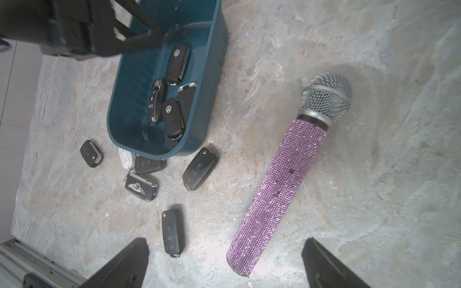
[request] If someone viewed this photo upside down, would the purple sequinned microphone look lower than the car key seen at column 204, row 162 to them?
[reply] yes
[request] If I flick the purple sequinned microphone sideways toward whichever left-or-right border of the image is farthest, does it go right or left?
[reply] left
[request] To pass between the car key seen at column 204, row 162 and the purple sequinned microphone without going around either, which side of the purple sequinned microphone should the fingers skim past, left or right?
[reply] left
[request] Compared with the car key seen at column 204, row 162, does the purple sequinned microphone have more room between it and the photo's top edge?
[reply] no
